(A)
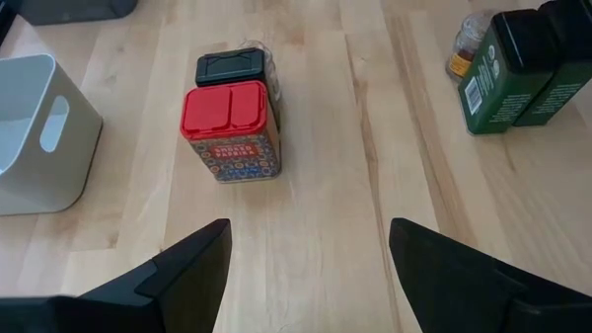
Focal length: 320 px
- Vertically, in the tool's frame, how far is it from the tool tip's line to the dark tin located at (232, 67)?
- 5.3 centimetres up
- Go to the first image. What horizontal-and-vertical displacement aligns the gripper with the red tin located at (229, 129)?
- 4.7 centimetres to the left, 1.1 centimetres up
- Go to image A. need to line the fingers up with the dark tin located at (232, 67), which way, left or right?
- Left
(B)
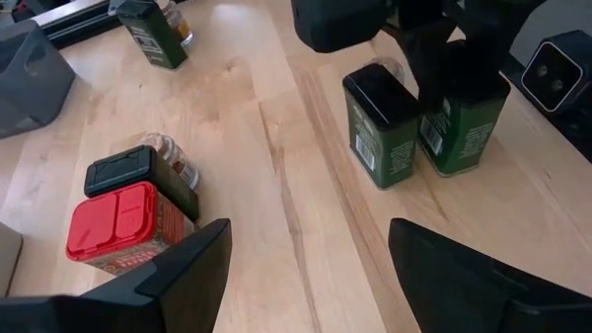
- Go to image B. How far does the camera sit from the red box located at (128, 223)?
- Approximately 21.1 centimetres
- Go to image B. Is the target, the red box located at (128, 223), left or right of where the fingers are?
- Left
